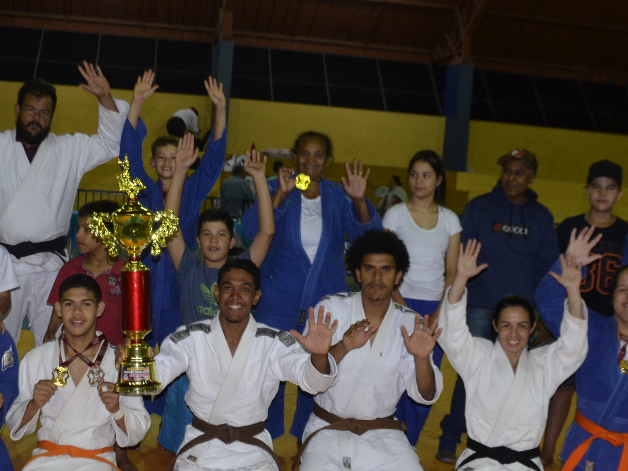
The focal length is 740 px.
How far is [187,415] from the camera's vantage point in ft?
13.9

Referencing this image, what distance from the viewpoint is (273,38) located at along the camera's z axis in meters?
17.2

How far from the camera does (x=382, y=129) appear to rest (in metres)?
17.5

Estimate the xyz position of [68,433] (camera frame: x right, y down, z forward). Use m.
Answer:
(-1.17, 0.95, 3.43)

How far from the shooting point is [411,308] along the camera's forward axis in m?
4.66

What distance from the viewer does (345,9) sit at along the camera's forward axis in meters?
16.6

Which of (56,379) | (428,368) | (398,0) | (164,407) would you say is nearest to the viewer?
(56,379)

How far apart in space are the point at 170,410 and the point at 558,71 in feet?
54.7

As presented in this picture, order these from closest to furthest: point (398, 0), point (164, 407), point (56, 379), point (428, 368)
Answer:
point (56, 379) → point (428, 368) → point (164, 407) → point (398, 0)

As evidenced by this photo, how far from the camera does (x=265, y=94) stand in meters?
16.8

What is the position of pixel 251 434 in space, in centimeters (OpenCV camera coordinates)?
(-32, 100, 370)

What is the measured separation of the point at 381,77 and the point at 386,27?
1246mm

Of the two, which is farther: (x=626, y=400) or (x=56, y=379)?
(x=626, y=400)

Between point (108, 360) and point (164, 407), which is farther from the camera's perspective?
point (164, 407)

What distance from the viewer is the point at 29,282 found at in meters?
4.22

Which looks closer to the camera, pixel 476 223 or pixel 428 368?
pixel 428 368

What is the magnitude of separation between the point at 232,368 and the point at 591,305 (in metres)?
2.24

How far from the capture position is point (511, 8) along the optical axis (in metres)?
17.0

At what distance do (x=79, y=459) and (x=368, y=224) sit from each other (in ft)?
7.20

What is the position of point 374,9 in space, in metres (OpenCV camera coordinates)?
(1.29, -4.93, 16.73)

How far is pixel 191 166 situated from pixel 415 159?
1.38 metres

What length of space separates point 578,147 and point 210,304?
15.9 meters

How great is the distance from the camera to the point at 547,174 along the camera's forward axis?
720 inches
